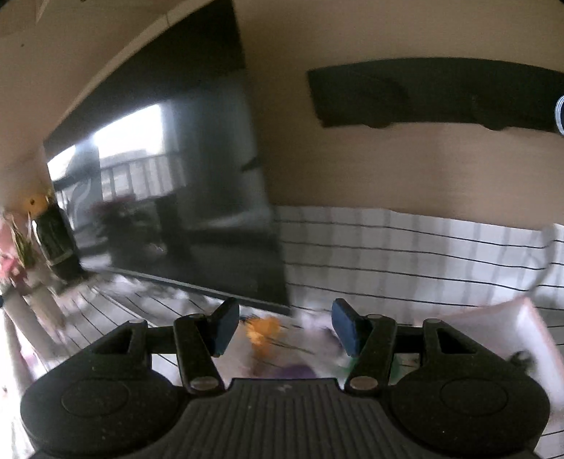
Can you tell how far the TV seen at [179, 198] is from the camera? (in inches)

approx. 14 in

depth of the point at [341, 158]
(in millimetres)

approx. 371 mm

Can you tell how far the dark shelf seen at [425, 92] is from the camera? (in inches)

approx. 10 in

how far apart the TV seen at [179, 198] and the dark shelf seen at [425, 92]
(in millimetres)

approx. 353 mm

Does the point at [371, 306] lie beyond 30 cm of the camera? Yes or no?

yes

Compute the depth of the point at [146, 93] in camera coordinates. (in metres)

approx. 0.31 m

